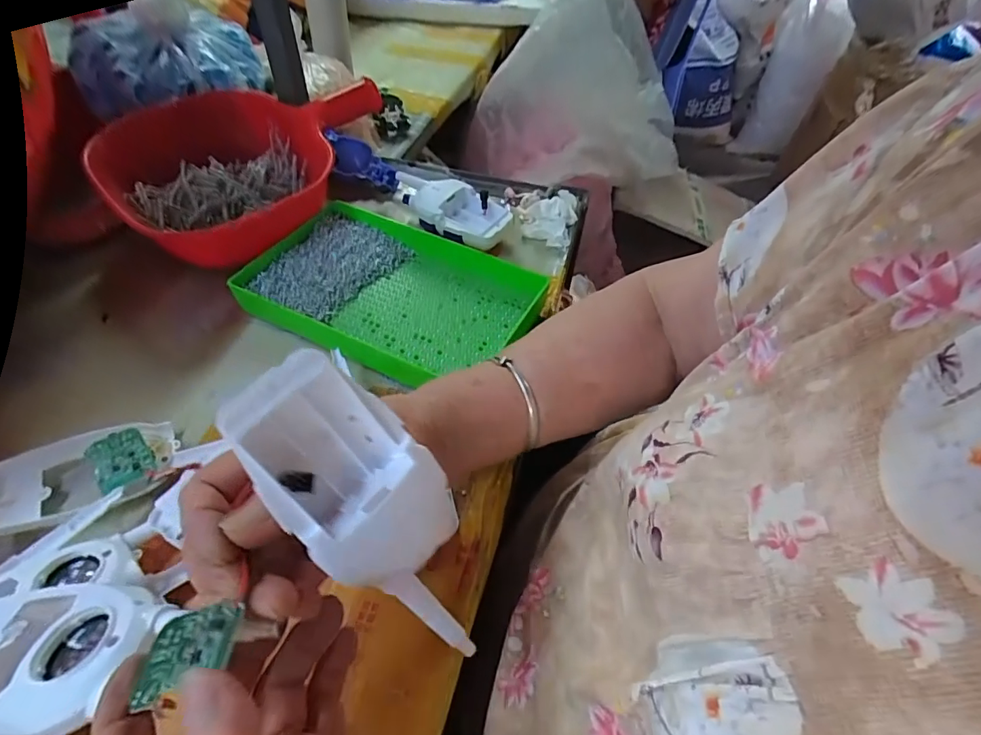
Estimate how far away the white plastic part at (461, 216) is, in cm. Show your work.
Opposite edges: (396, 177), (512, 221)
True size ~ 13.2 cm
Size in the image = sqrt((512 - 396)**2 + (221 - 177)**2) = 124 px
Focal length ~ 500 px
Depth = focal length * true size / size in the image = 500 * 13.2 / 124 = 53.2 cm
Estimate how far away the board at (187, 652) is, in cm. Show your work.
Opposite edges: (129, 710), (243, 604)
True size ~ 5.8 cm
Size in the image = sqrt((243 - 129)**2 + (710 - 604)**2) = 156 px
Depth = focal length * true size / size in the image = 500 * 5.8 / 156 = 18.6 cm
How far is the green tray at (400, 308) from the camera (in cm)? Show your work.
Opposite edges: (269, 250), (512, 343)
True size ~ 23.2 cm
Size in the image = sqrt((512 - 269)**2 + (343 - 250)**2) = 260 px
Depth = focal length * true size / size in the image = 500 * 23.2 / 260 = 44.6 cm
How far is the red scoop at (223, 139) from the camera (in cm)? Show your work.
Opposite edges: (94, 135), (378, 110)
True size ~ 28.8 cm
Size in the image = sqrt((378 - 94)**2 + (135 - 110)**2) = 285 px
Depth = focal length * true size / size in the image = 500 * 28.8 / 285 = 50.5 cm
